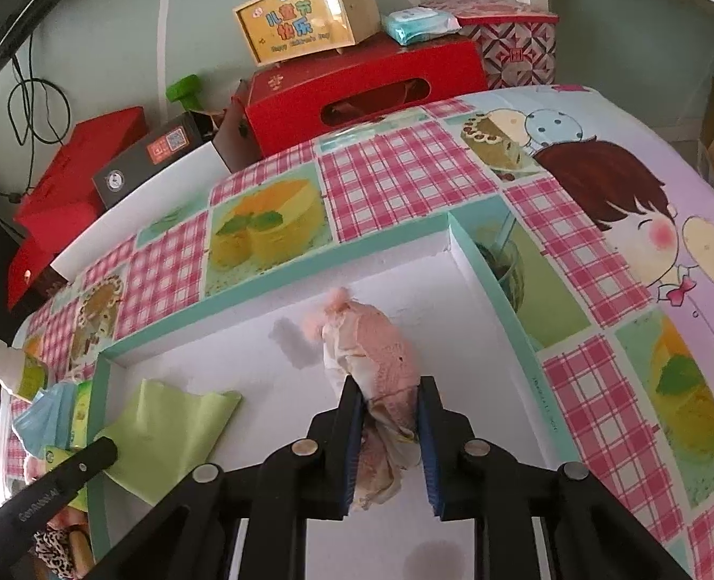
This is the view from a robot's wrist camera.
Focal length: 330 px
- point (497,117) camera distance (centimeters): 26.5
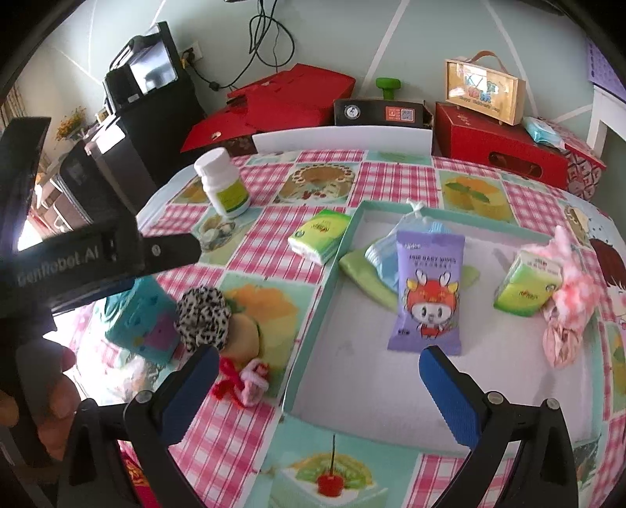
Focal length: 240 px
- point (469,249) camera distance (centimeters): 22.7
